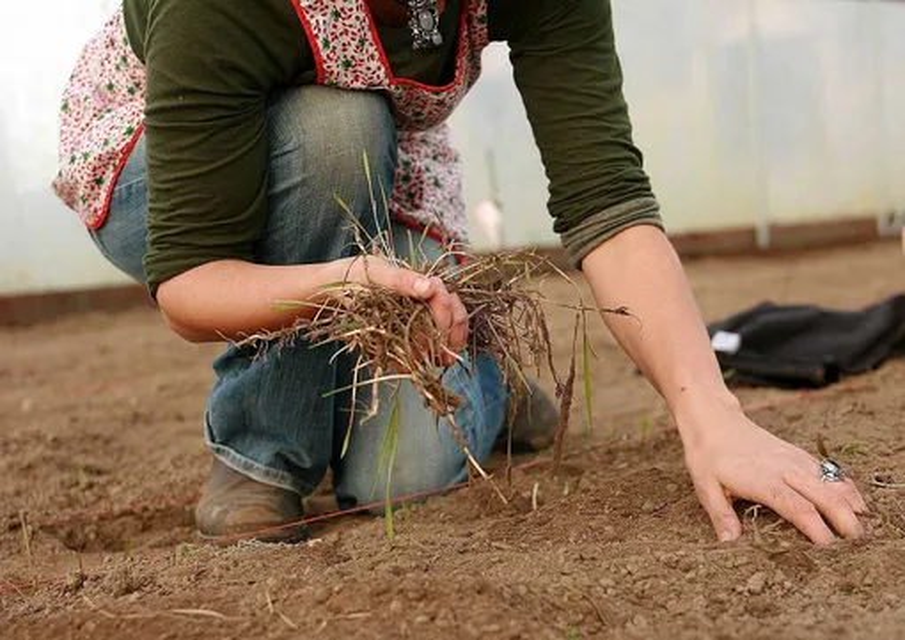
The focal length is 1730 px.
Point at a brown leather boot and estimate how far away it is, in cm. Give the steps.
Location: (247, 509)
Edges: (201, 499), (306, 527)
Apparent size = √((306 - 201)² + (527 - 499)²) = 109 px
Real size ≈ 11.3 cm
Depth = focal length · real size / apparent size = 1730 · 11.3 / 109 = 179.3 cm
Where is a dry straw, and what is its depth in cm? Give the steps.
Location: (417, 337)
Edges: (247, 337), (627, 312)
Apparent size = √((627 - 247)² + (337 - 312)²) = 381 px
Real size ≈ 33.9 cm
Depth = focal length · real size / apparent size = 1730 · 33.9 / 381 = 153.9 cm
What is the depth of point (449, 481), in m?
1.920
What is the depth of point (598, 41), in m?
1.805
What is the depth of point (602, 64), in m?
1.804
